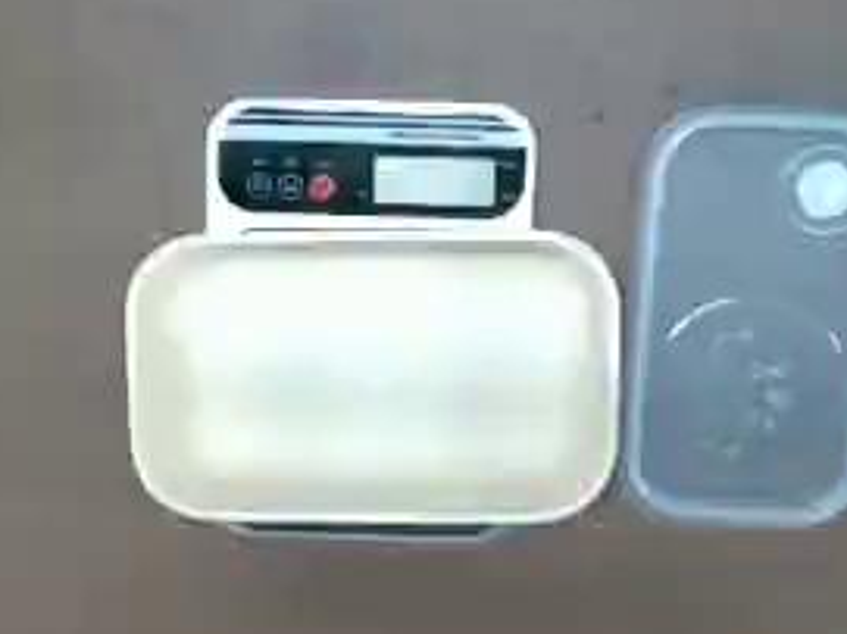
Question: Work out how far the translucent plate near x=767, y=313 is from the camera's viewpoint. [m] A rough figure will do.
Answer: 0.56 m.

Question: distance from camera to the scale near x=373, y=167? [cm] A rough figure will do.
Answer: 55 cm.

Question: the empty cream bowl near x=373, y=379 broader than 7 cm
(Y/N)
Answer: Y.

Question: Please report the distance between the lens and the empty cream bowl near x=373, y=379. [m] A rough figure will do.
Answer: 0.54 m.

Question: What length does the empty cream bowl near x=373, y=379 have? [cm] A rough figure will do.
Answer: 20 cm.

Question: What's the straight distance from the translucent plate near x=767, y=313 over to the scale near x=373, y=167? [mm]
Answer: 195 mm.

